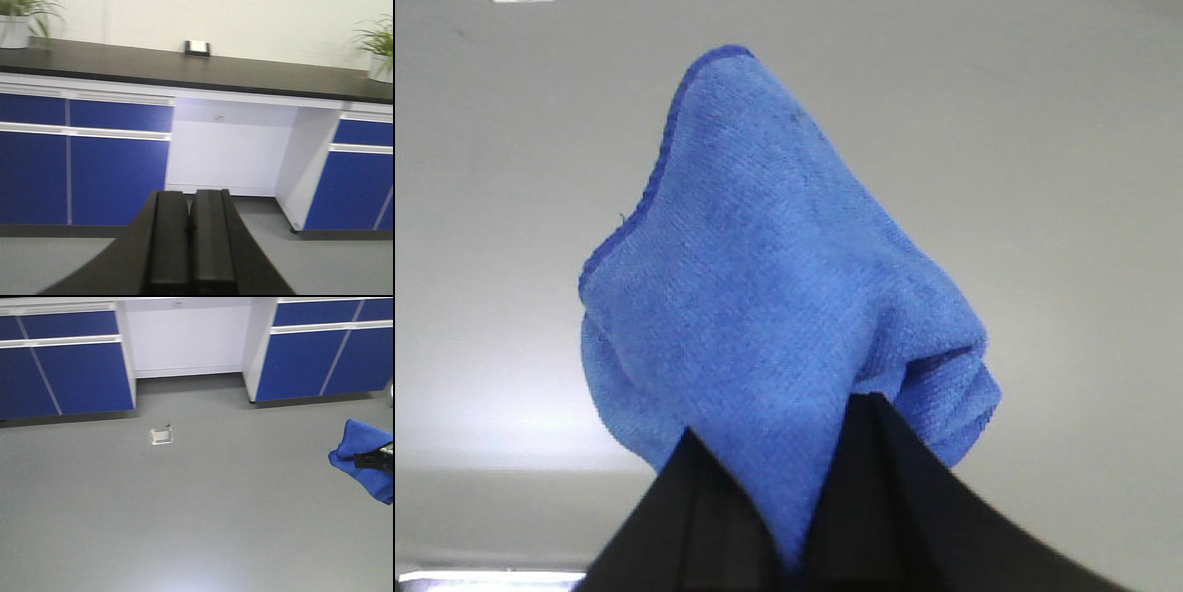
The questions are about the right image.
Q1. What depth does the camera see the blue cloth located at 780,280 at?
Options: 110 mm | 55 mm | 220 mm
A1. 110 mm

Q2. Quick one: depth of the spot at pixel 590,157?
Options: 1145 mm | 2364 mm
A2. 1145 mm

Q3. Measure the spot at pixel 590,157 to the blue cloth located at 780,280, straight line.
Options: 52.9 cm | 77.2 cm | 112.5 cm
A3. 112.5 cm

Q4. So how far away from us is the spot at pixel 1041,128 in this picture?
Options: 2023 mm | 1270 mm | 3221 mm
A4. 1270 mm

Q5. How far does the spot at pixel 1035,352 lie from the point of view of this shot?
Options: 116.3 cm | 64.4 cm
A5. 116.3 cm

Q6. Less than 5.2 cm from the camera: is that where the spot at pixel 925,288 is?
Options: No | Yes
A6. No

